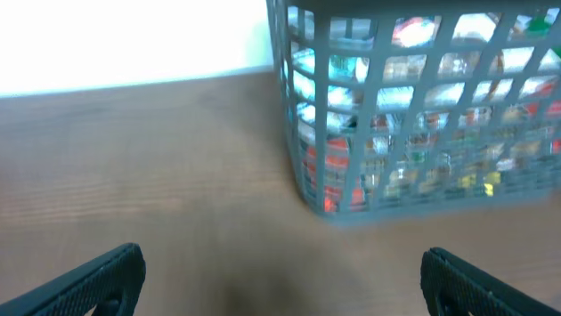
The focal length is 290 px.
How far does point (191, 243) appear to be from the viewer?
33.0cm

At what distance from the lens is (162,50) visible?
1.895 ft

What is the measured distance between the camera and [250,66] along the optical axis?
632 millimetres

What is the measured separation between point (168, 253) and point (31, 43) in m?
0.50

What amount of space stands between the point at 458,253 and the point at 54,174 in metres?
0.54

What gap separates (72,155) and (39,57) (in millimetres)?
256

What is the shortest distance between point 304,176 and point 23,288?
1.018 feet

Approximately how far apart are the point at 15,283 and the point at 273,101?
0.43m

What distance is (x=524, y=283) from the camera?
0.947 ft

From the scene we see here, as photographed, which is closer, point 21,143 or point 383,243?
point 383,243

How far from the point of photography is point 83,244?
0.33 m

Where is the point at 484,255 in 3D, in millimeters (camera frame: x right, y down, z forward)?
(224, 106, 312)

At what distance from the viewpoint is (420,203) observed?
0.32 meters

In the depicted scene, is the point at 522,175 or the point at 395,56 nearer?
the point at 395,56

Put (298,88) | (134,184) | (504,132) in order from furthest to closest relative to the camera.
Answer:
(134,184) → (504,132) → (298,88)

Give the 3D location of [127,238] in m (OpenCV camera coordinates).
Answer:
(-0.178, 0.094, 0.336)

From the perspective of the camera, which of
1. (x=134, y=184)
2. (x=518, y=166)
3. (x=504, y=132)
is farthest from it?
(x=134, y=184)

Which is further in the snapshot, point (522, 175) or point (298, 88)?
point (522, 175)

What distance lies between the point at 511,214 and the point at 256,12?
52.2 centimetres

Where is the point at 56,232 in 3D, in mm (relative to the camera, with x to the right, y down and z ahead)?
(-267, 89, 343)

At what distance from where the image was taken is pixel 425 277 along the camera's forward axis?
0.304 feet

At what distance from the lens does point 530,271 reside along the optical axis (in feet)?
0.98

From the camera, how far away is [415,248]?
0.32 m
